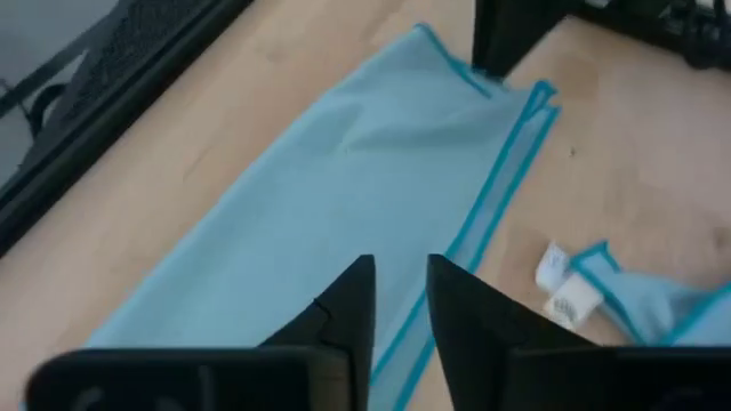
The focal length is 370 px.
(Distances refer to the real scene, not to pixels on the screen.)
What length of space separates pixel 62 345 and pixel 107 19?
0.731 metres

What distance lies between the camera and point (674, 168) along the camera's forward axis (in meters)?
0.323

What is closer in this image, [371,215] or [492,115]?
[371,215]

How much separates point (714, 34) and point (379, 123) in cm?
37.6

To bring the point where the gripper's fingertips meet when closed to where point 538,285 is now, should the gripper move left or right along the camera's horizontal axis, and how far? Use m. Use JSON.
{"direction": "right", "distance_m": 0.110}

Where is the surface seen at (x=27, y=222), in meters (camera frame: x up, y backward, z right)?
(-0.009, -0.239, -0.223)

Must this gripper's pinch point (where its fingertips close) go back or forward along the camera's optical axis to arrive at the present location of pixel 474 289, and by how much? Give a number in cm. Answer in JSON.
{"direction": "back", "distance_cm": 2.9}

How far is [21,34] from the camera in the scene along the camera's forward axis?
1.387 m

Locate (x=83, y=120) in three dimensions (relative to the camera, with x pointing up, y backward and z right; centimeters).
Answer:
(6.3, -26.2, -20.4)

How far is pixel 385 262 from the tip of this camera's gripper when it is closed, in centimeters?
14.8

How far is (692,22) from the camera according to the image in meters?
0.383

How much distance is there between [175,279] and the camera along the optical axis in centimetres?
23.6

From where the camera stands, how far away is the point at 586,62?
1.224 ft

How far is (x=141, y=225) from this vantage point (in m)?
0.249

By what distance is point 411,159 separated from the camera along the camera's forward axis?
29.8cm

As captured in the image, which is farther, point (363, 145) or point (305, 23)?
point (305, 23)

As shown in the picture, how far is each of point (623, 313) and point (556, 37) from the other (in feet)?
0.946

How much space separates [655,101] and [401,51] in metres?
0.254

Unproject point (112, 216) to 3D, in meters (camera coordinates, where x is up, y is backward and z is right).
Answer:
(-0.005, -0.250, -0.175)

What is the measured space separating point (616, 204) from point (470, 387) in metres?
0.292

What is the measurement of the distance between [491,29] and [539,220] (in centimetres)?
14.4

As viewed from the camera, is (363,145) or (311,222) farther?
(363,145)

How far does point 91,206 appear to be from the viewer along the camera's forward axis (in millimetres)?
252

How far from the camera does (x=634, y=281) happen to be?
25.9cm

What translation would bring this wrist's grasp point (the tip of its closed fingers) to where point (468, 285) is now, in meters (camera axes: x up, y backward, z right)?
(0.002, 0.027, 0.012)

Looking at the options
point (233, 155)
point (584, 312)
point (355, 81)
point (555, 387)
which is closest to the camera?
point (555, 387)

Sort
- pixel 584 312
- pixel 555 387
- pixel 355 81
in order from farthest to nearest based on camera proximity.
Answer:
pixel 355 81
pixel 584 312
pixel 555 387
